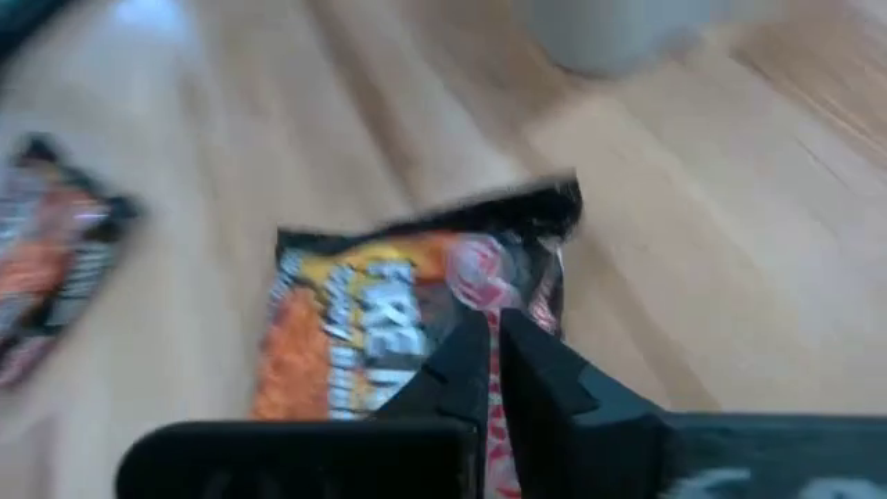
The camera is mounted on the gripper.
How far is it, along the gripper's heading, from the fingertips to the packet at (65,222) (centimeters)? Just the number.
13.6

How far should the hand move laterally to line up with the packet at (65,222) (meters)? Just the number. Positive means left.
+0.222

